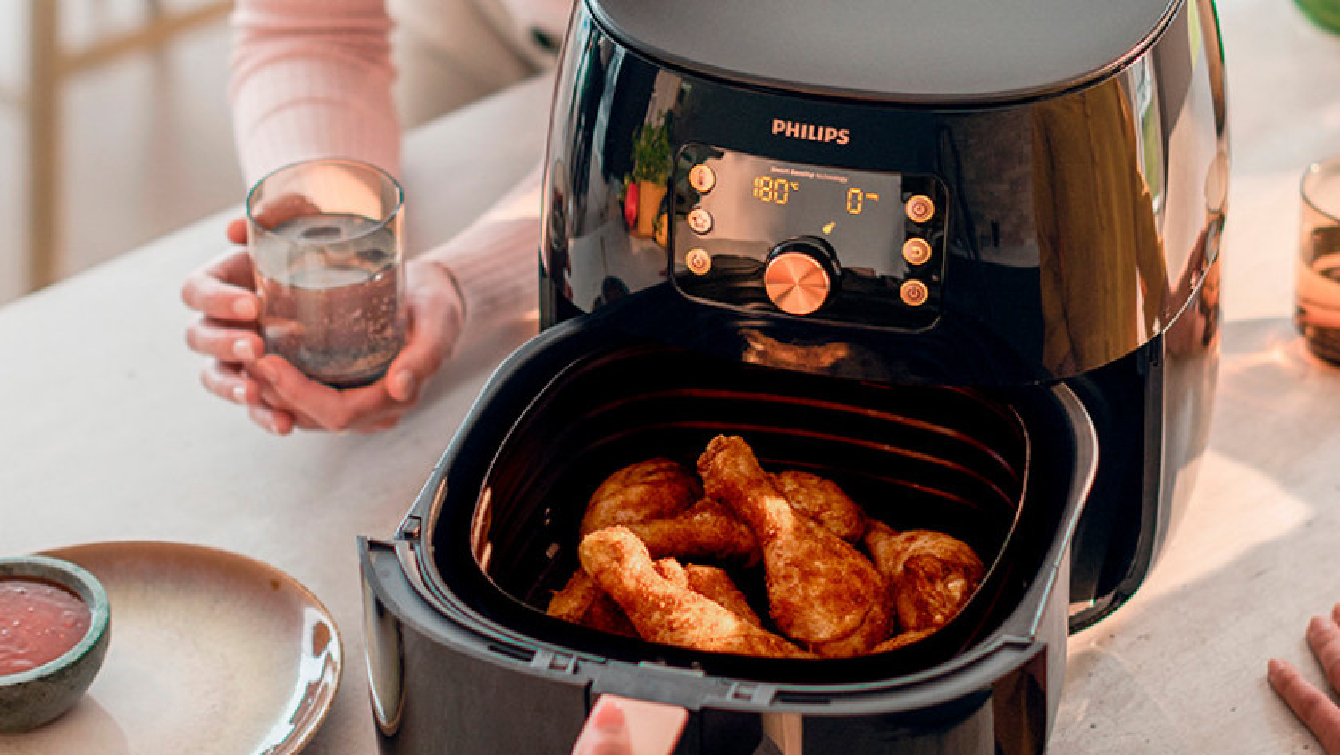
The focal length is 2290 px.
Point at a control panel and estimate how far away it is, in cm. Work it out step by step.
Pixel: (807, 240)
Edges: (673, 214), (941, 262)
Size in pixels = sqrt((941 - 673)**2 + (262 - 214)**2) = 272 px
Physical size ~ 11.3 cm
Depth = focal length * physical size / size in pixels = 2290 * 11.3 / 272 = 95.1 cm
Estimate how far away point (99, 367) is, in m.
1.268
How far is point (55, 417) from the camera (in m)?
1.231
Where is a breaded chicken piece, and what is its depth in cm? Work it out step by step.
Pixel: (670, 600)
Edges: (578, 546), (806, 656)
Size in pixels = sqrt((806 - 578)**2 + (656 - 546)**2) = 253 px
Physical size ~ 10.0 cm
Depth = focal length * physical size / size in pixels = 2290 * 10.0 / 253 = 90.5 cm
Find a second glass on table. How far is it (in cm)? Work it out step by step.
Pixel: (329, 268)
Edges: (316, 160), (345, 387)
Size in pixels = sqrt((345 - 316)**2 + (387 - 160)**2) = 229 px
Physical size ~ 11.6 cm
Depth = focal length * physical size / size in pixels = 2290 * 11.6 / 229 = 116.0 cm
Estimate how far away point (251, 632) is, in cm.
106.8
